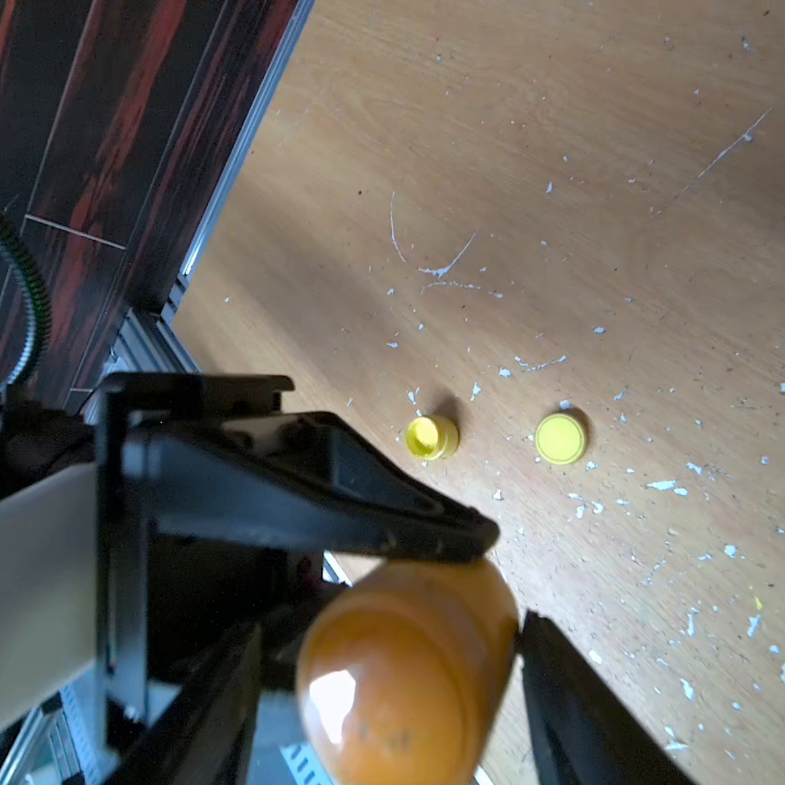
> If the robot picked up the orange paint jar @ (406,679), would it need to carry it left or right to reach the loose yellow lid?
Right.
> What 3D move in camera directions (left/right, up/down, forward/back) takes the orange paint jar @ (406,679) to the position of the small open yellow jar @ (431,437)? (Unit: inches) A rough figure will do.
1 inch to the right / 0 inches up / 11 inches forward.
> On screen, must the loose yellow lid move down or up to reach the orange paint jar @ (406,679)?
Down.
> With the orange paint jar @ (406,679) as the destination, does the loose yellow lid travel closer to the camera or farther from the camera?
Closer.
